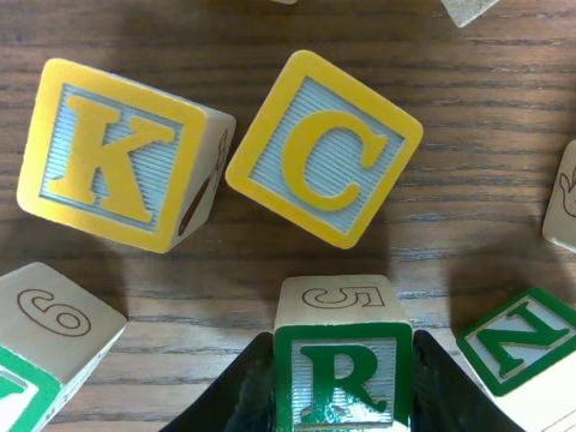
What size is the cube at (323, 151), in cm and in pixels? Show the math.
True span ≈ 2.9 cm
Edge pixels: (284, 216), (363, 86)
Span in the image = √((363 - 284)² + (216 - 86)²) = 152 px
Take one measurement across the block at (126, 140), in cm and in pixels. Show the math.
True span ≈ 3.0 cm
Edge pixels: (96, 234), (144, 85)
Span in the image = √((144 - 96)² + (234 - 85)²) = 157 px
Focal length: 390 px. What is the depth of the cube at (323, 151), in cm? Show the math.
Distance from the camera = focal length · true span / span in the image = 390 · 2.9 / 152 = 7.4 cm
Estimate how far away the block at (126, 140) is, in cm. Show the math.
Distance from the camera = focal length · true span / span in the image = 390 · 3.0 / 157 = 7.5 cm
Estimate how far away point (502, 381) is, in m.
0.093
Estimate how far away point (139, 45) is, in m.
0.098
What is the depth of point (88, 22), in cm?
9.6
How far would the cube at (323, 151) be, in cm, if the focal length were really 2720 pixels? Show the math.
Distance from the camera = focal length · true span / span in the image = 2720 · 2.9 / 152 = 51.9 cm
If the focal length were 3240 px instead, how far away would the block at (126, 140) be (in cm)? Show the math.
Distance from the camera = focal length · true span / span in the image = 3240 · 3.0 / 157 = 61.9 cm
